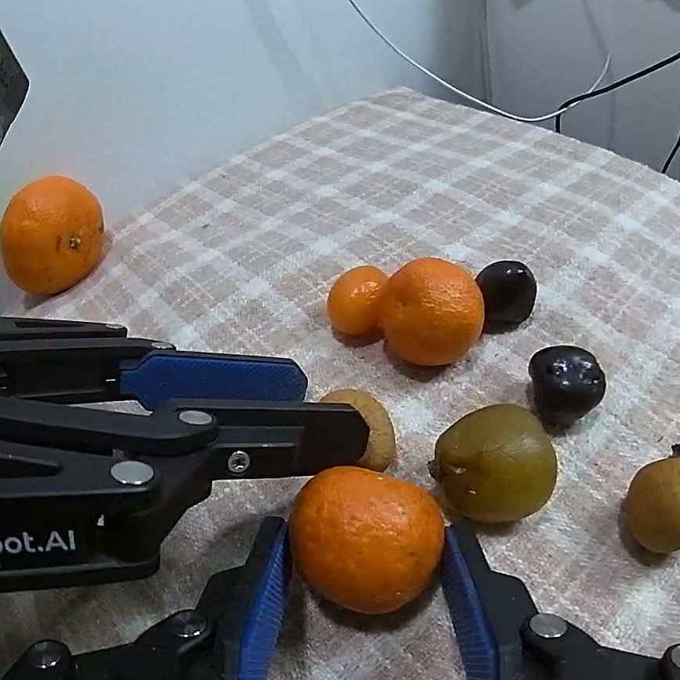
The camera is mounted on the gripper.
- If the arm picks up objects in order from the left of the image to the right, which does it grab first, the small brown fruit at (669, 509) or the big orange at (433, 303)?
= the big orange
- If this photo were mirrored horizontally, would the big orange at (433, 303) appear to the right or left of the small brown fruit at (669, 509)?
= right
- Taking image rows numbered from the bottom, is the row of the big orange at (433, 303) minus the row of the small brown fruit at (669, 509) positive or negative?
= positive
